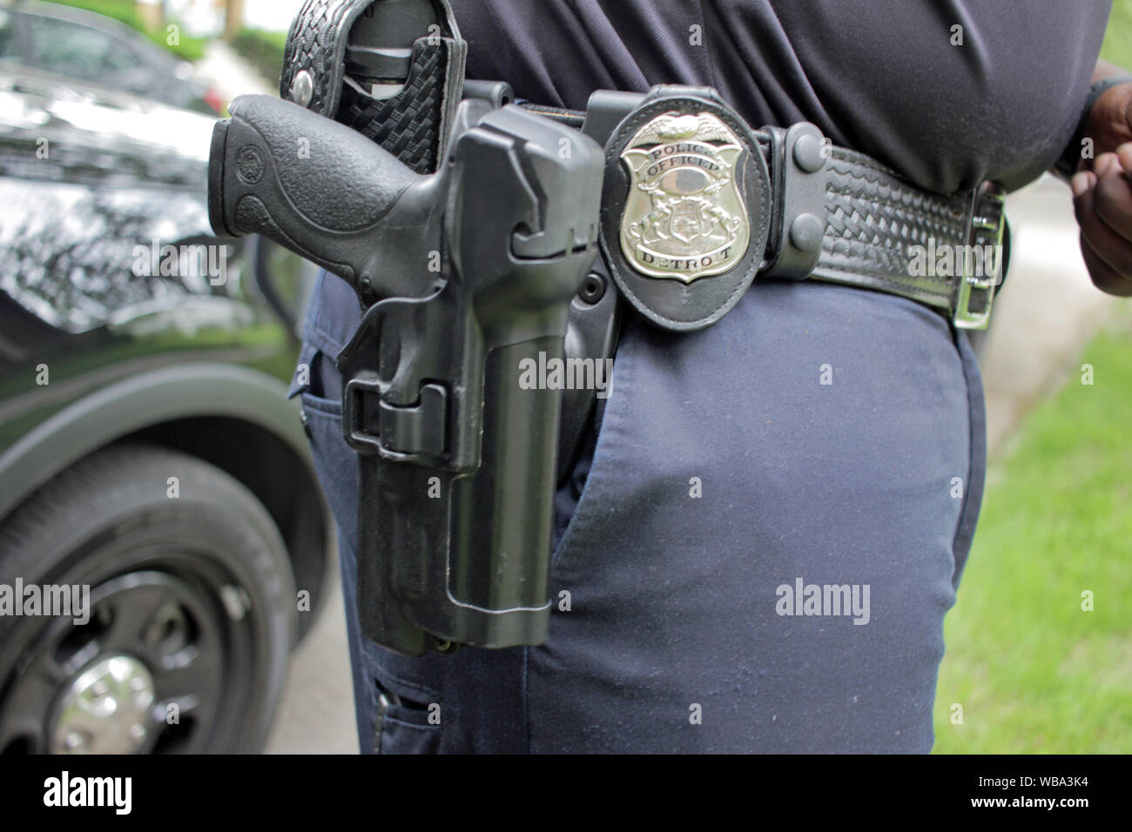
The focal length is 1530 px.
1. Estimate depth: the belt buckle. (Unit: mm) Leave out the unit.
731
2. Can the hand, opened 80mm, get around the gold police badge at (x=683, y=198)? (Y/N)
Y
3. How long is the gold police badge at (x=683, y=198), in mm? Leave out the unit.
69
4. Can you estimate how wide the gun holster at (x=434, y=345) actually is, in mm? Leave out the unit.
95
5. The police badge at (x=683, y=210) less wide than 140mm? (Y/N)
Y
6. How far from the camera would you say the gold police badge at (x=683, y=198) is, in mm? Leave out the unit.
633
